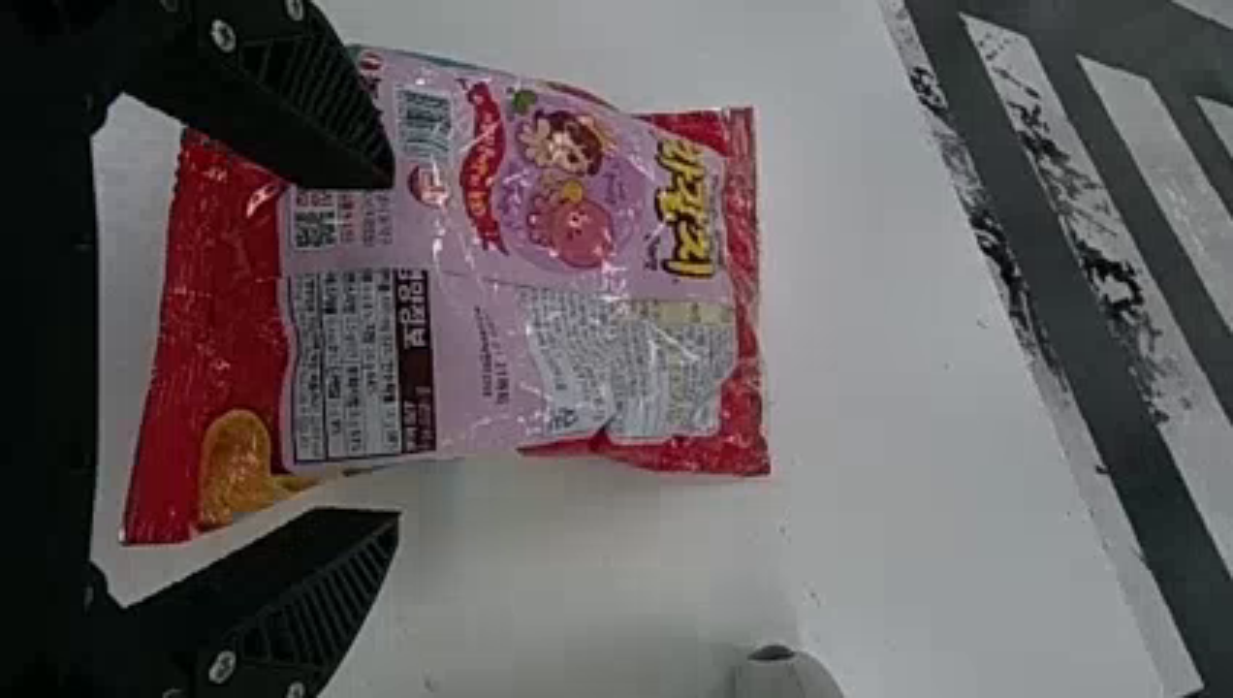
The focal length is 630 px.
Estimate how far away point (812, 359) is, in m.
0.335
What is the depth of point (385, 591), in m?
0.215
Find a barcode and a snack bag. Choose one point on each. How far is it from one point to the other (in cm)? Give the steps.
Barcode: pixel (426, 123), depth ~ 20.7 cm
Snack bag: pixel (501, 306), depth ~ 20.7 cm
Offset in the image plane ~ 6.6 cm
Depth offset = 20.7 - 20.7 = 0.0 cm
Total distance = sqrt(offset in the image plane**2 + depth offset**2) = sqrt(6.6**2 + 0.0**2) = 6.6 cm
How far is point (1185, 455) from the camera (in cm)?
177.9
